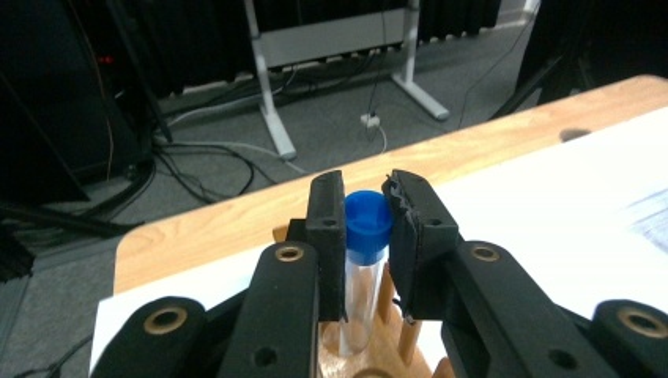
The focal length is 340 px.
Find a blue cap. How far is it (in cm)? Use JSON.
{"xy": [367, 208], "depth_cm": 9.8}
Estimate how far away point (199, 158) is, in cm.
148.9
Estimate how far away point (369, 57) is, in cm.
215.3
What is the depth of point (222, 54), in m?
1.890
